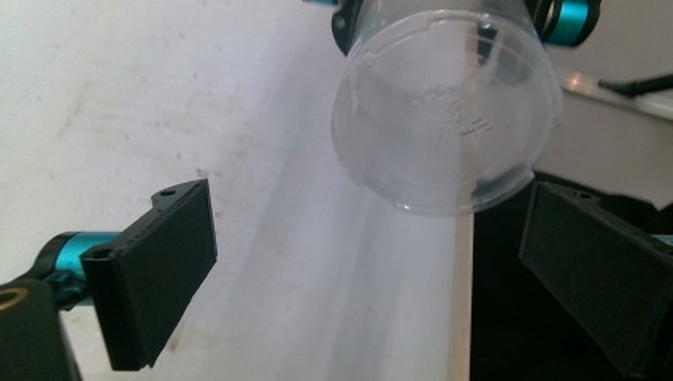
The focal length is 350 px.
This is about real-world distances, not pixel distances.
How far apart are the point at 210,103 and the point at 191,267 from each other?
18.0 centimetres

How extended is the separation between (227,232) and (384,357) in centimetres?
11.1

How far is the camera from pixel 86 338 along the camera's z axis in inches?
6.73

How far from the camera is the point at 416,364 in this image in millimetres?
180

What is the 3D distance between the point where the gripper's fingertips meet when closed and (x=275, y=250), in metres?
0.101

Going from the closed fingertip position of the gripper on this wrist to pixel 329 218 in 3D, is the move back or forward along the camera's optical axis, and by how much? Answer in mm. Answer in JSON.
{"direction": "forward", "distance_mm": 98}

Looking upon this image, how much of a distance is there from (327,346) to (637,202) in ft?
1.309

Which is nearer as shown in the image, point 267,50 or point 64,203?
point 64,203

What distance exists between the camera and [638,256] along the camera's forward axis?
2.59 inches

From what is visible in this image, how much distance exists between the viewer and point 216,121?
235mm

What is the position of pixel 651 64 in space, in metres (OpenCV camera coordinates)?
(1.164, -0.467, 1.266)

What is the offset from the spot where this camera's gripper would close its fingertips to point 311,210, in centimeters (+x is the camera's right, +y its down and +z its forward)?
(-2.5, 0.5, 9.9)

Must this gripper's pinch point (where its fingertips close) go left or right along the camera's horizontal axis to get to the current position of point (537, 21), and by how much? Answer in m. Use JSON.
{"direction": "right", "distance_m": 0.057}

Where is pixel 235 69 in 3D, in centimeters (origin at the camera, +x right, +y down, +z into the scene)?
(-7.6, -9.1, 25.8)

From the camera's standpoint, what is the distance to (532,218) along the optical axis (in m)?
0.101

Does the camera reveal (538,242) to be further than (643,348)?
Yes

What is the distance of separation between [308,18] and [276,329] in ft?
0.804

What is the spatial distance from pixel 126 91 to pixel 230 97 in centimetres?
7.2

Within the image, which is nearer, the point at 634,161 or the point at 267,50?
the point at 267,50

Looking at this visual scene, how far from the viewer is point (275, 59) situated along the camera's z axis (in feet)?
0.872

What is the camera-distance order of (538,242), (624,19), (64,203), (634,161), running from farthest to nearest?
(624,19)
(634,161)
(64,203)
(538,242)

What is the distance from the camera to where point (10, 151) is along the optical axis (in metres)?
0.212

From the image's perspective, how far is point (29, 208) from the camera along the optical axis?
0.197m

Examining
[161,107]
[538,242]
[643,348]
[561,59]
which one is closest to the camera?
[643,348]

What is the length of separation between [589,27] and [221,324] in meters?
0.202

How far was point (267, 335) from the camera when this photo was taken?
0.179 metres

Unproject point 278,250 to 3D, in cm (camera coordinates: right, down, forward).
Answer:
(-3.4, 3.4, 20.0)
